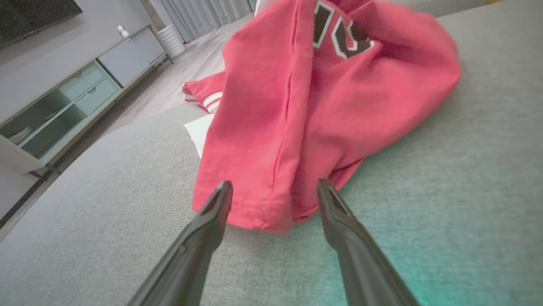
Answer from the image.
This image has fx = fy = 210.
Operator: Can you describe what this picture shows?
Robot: A gripper reaches toward a crumpled piece of cloth on a grey padded surface, with a room and a low cabinet in the background.
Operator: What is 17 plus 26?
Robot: 17 plus 26 is 43.
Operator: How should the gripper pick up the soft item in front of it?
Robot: Pinch a raised fold of the fabric between the two fingers and lift slowly so it doesn't slip or snag.
Operator: From where the camera is, is the garment located at 297,106 the more distant one compared to the surface at 185,176? (Y/N)
Robot: N
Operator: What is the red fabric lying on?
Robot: It is lying on a grey, cloth-covered surface.
